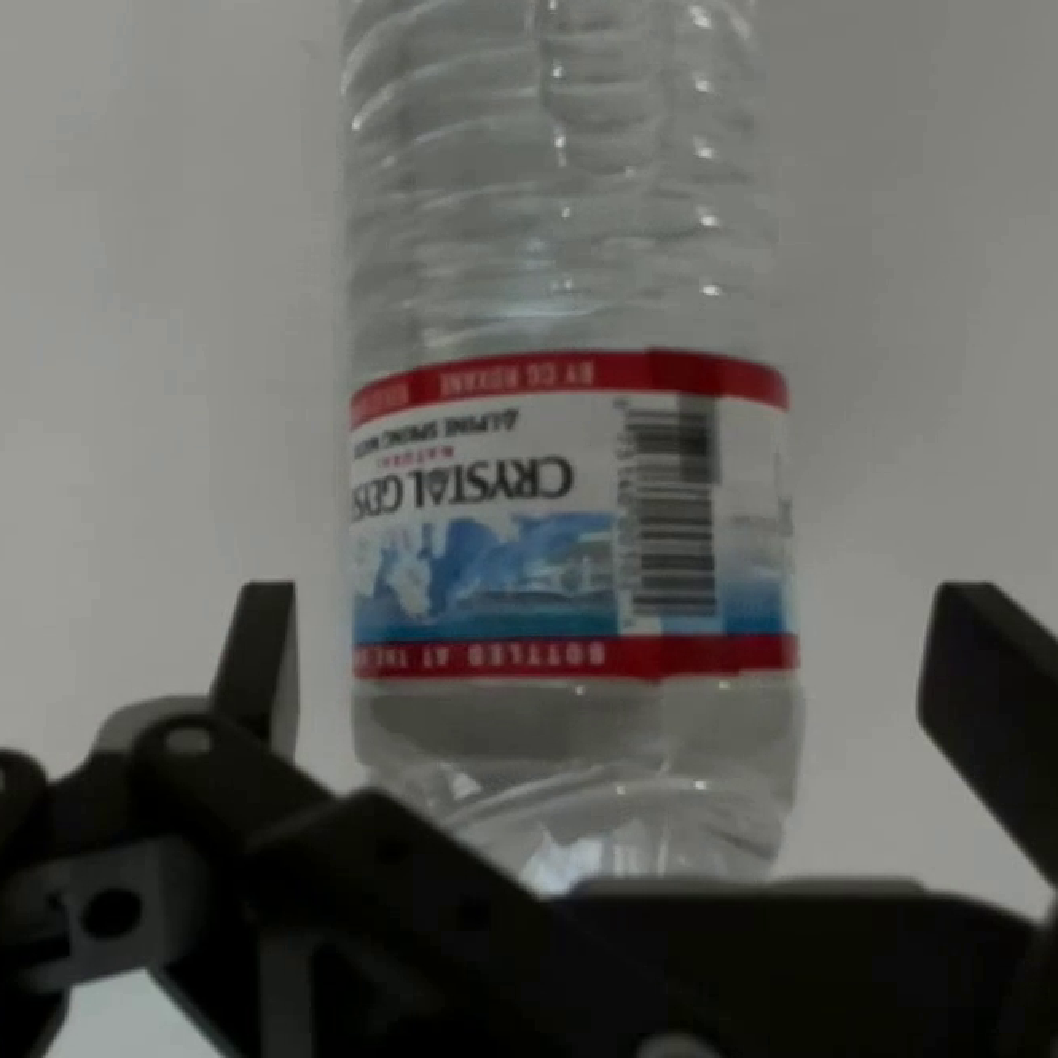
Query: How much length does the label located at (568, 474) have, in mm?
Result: approximately 58 mm
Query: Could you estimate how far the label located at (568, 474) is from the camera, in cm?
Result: approximately 14.4 cm
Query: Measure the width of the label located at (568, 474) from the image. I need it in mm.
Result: approximately 41 mm
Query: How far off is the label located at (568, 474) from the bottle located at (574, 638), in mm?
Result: approximately 20 mm
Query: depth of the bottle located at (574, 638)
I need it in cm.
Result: approximately 14.0 cm
